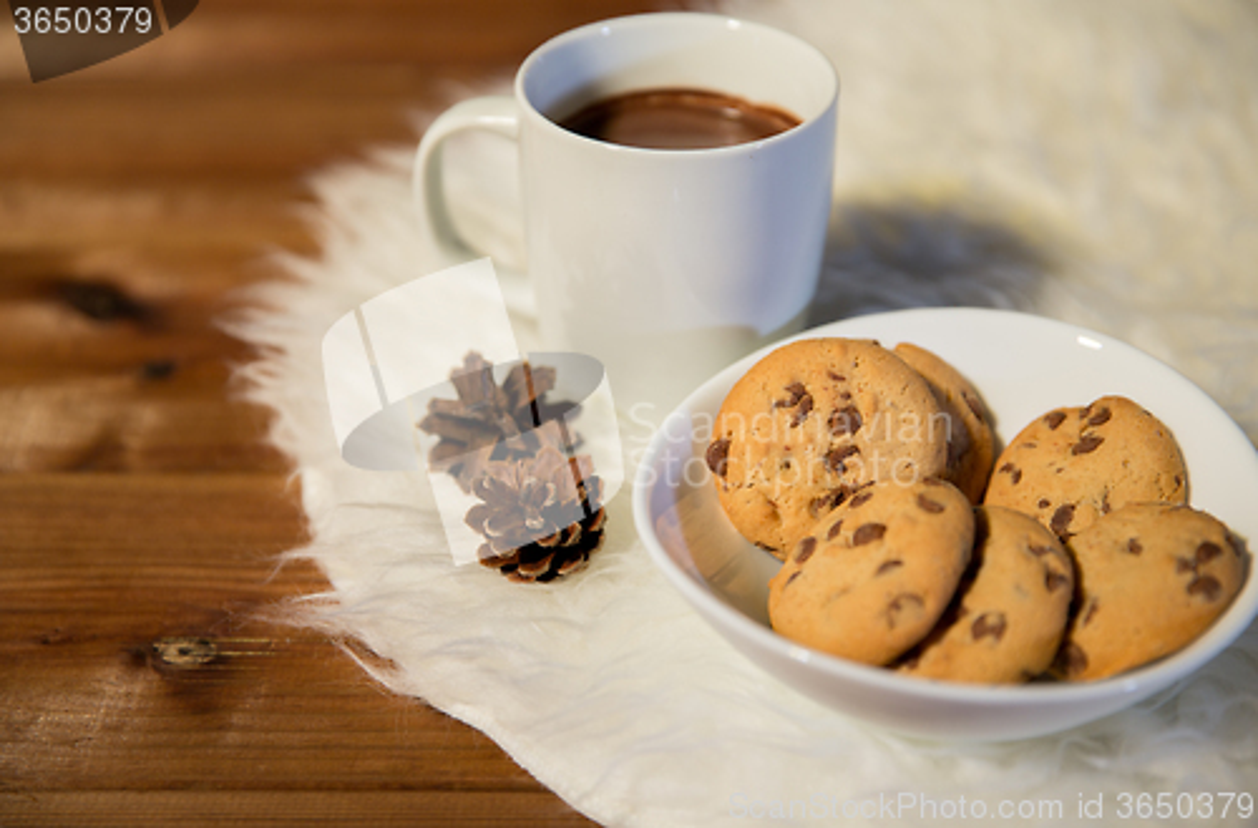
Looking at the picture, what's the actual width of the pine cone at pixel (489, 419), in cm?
I'd put it at 4cm.

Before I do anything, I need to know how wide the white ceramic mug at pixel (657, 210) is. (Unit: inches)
About 4in.

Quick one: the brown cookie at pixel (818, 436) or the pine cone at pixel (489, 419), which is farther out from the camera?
I think the pine cone.

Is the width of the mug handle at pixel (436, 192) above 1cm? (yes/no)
yes

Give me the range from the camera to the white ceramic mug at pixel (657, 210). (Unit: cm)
Estimated at 34cm.

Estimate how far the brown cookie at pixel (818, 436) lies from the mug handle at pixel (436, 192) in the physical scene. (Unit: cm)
I'd say 15cm.

